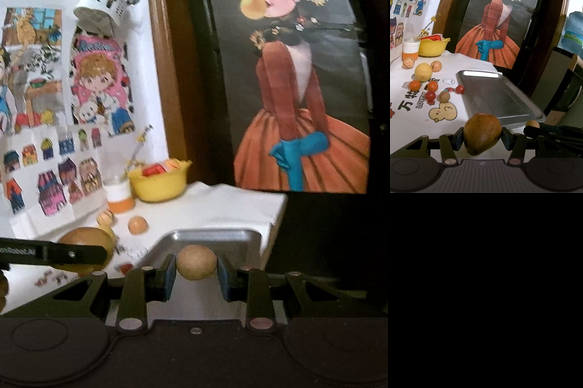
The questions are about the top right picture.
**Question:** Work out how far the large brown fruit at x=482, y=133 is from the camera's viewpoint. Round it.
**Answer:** 0.11 metres

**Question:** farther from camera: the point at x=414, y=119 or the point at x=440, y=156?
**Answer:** The point at x=414, y=119

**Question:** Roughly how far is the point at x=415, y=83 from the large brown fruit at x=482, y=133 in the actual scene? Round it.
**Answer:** 0.22 metres

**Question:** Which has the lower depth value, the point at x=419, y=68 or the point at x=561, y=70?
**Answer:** The point at x=419, y=68

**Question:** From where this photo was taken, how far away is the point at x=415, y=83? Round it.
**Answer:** 0.24 metres

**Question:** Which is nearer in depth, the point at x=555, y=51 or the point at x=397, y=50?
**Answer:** The point at x=397, y=50

